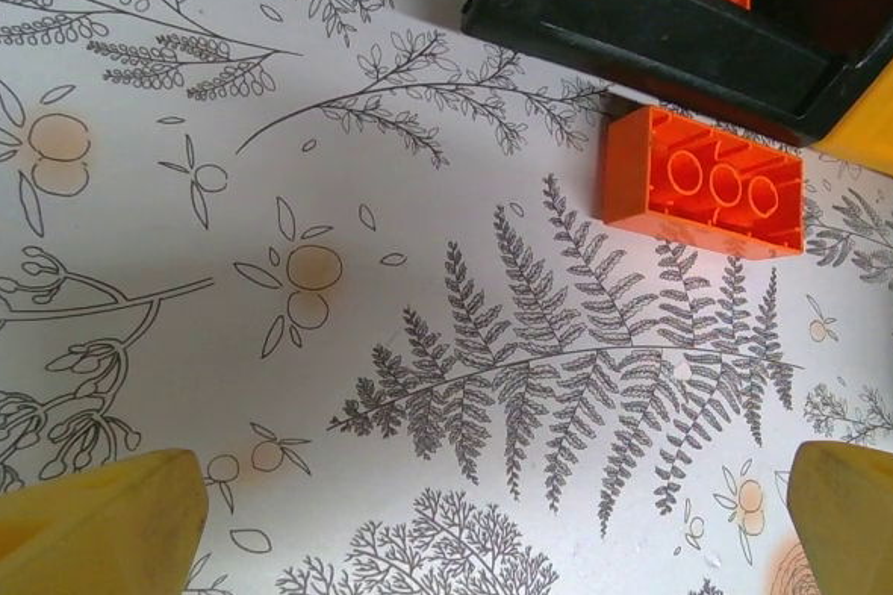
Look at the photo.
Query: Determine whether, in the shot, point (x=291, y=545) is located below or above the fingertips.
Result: below
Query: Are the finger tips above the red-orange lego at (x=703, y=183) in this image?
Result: no
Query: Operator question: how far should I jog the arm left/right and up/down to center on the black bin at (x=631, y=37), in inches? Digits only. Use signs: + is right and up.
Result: (1, 2)
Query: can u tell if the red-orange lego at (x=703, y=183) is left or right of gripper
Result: right
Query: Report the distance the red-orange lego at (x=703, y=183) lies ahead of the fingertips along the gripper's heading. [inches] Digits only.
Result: 4
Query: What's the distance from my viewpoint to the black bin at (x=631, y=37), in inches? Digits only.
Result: 6
